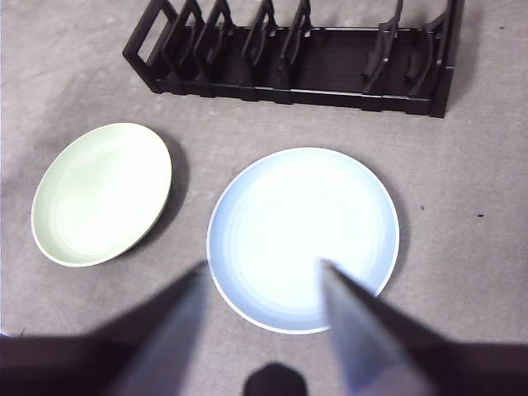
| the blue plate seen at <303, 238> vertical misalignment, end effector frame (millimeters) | 116 down |
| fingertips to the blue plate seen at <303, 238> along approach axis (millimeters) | 246 |
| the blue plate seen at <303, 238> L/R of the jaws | right |
